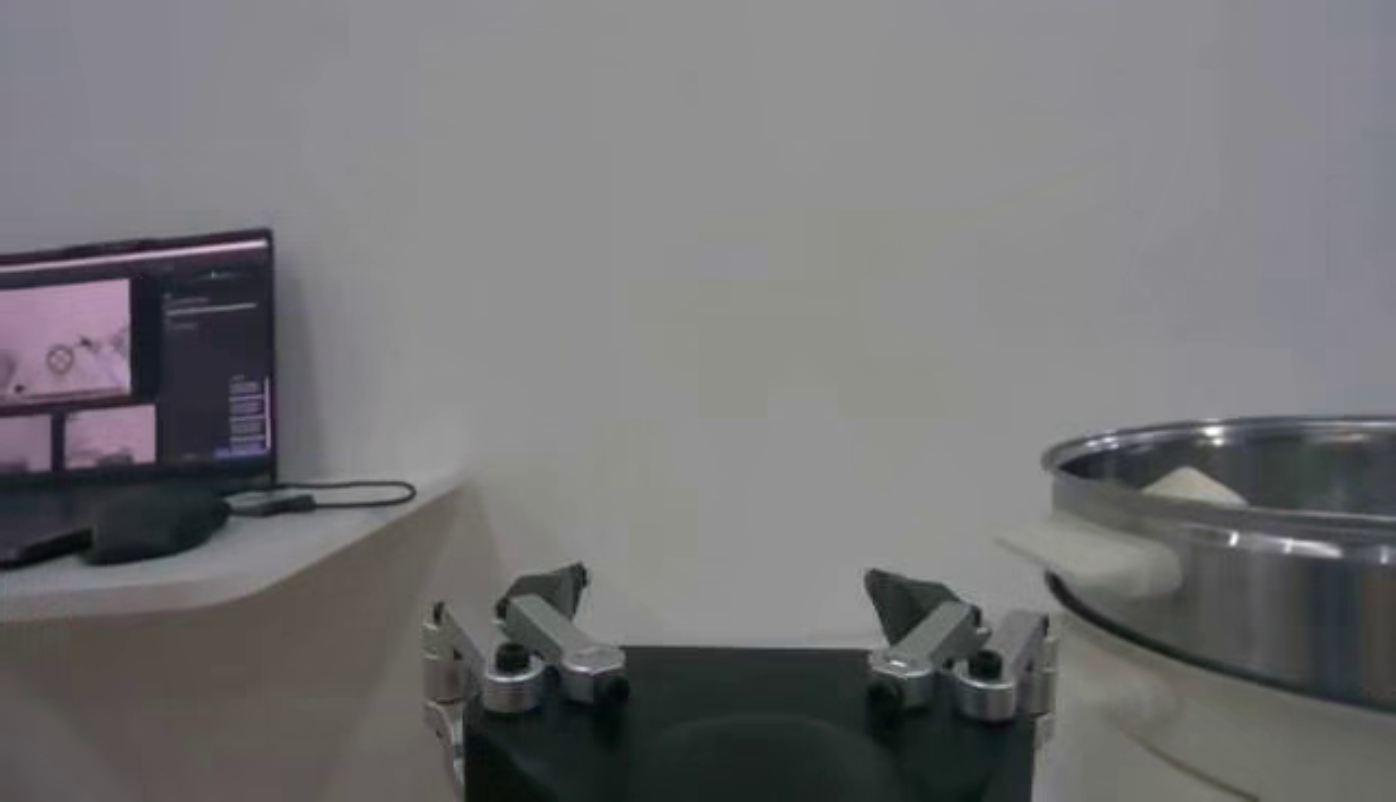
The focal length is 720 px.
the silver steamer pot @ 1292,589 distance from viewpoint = 0.273 m
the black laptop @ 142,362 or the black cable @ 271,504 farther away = the black laptop
